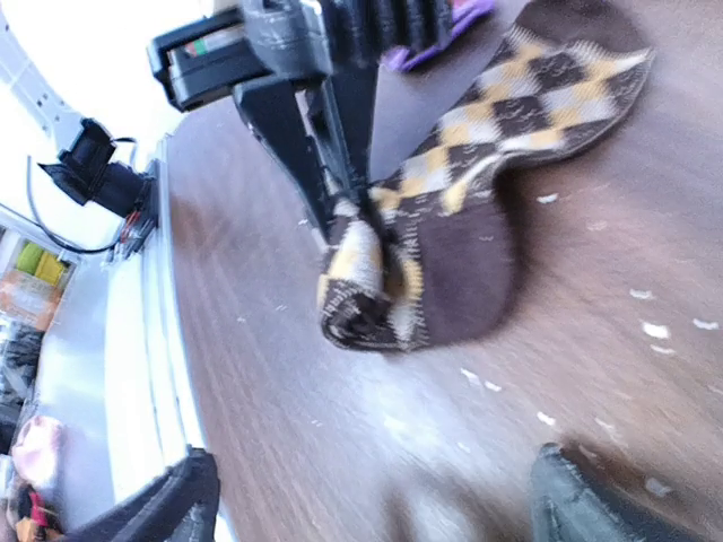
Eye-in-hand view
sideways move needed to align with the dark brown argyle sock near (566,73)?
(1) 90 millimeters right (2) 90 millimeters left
1
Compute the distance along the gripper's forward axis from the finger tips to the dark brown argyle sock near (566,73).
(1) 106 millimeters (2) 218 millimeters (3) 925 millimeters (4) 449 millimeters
1
